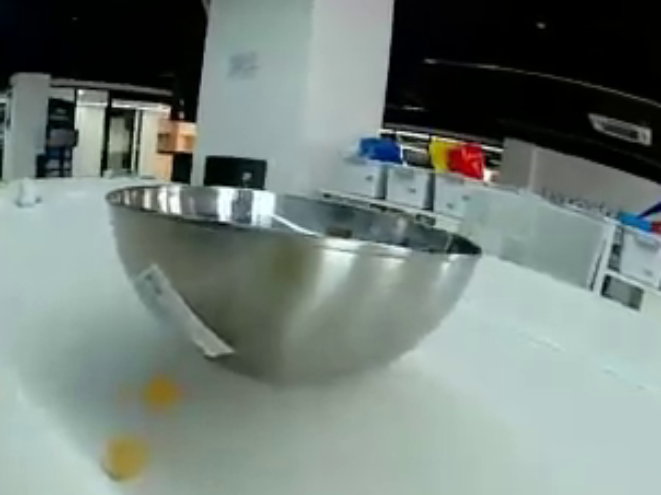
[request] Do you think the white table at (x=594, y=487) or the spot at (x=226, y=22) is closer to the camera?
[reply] The white table at (x=594, y=487).
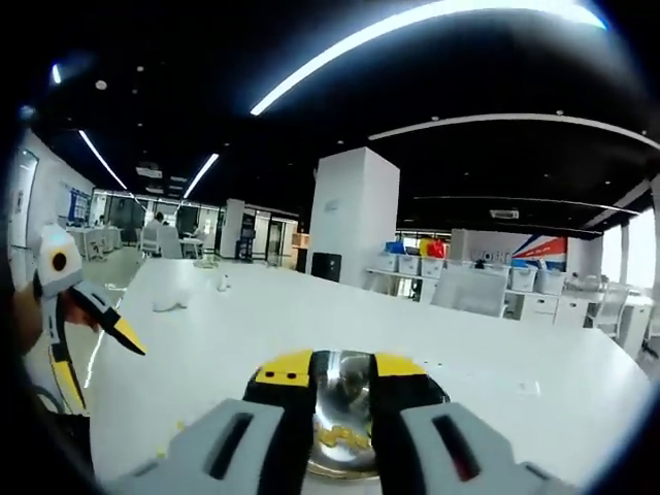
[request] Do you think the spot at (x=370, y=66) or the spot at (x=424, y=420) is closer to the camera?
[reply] The spot at (x=424, y=420).
